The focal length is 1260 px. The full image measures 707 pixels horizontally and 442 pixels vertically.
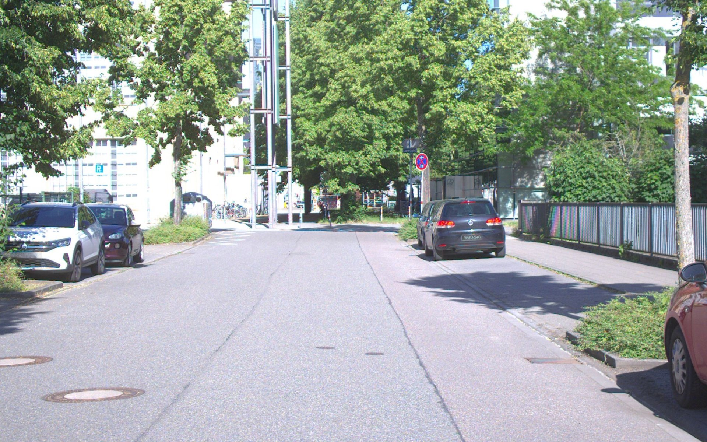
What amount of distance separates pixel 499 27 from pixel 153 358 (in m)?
33.4

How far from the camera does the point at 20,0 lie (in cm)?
2013

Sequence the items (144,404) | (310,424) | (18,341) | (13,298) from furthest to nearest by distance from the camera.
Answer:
(13,298), (18,341), (144,404), (310,424)

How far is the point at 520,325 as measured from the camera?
49.5ft

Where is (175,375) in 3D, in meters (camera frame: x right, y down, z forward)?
(-1.48, 1.33, 10.66)

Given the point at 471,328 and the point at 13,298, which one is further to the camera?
the point at 13,298

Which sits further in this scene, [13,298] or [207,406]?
[13,298]

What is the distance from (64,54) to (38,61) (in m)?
1.04

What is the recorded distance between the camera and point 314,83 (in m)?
71.9

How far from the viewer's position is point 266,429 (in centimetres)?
821

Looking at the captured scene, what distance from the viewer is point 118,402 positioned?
9.36 meters

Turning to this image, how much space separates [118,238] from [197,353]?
1707 centimetres

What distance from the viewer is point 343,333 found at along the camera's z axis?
14.0 m

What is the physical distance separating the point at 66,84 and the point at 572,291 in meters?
9.78

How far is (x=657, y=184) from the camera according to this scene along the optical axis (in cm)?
3674

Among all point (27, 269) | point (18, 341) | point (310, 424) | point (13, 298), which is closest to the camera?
point (310, 424)

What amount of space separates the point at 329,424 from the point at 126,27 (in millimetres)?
15348

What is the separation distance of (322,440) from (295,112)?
60.1 meters

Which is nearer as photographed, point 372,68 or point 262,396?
point 262,396

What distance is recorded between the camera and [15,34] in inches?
767

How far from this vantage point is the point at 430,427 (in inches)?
326

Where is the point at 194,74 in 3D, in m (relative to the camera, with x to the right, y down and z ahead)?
(-5.43, -4.88, 43.66)

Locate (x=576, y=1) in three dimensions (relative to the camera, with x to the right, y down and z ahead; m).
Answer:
(11.22, -10.61, 62.71)
